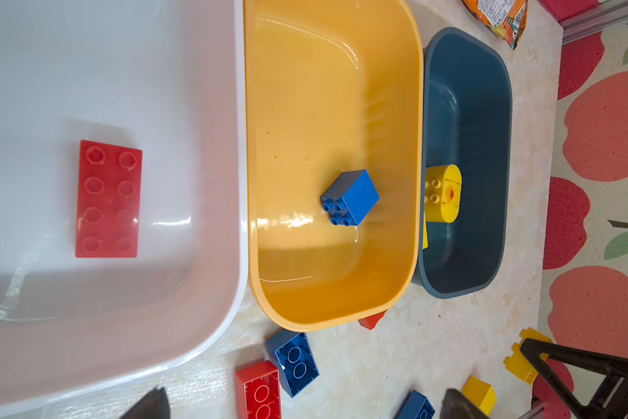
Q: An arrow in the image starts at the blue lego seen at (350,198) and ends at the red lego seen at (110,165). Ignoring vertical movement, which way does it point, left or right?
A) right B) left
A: B
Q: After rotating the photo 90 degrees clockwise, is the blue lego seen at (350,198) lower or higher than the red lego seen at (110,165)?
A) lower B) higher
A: A
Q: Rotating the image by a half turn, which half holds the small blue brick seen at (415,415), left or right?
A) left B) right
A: A
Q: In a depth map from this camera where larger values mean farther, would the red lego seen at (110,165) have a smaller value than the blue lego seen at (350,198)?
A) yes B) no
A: A
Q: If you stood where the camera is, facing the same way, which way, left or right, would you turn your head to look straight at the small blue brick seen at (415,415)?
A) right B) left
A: A
